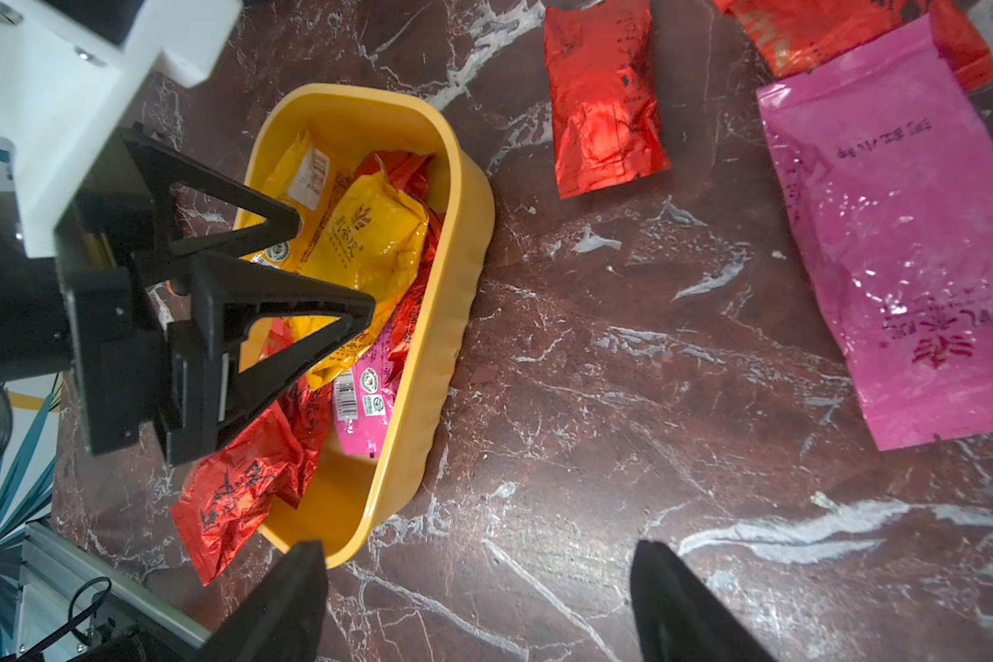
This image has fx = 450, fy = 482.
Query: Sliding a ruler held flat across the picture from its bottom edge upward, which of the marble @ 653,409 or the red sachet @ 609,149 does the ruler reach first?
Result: the marble
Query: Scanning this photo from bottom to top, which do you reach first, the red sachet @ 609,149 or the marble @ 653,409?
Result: the marble
